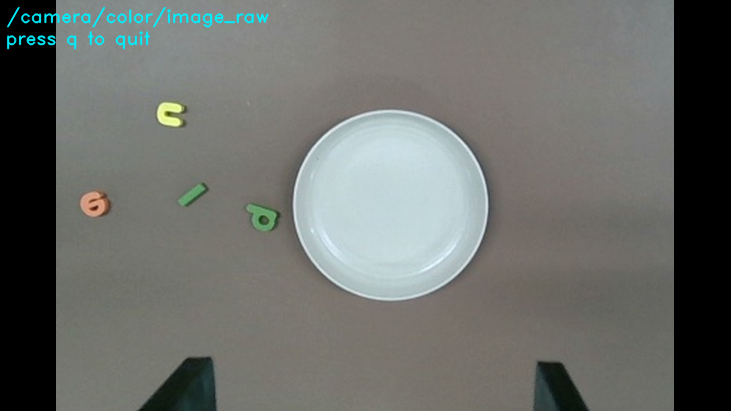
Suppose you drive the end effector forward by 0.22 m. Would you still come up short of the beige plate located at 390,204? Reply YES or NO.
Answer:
YES
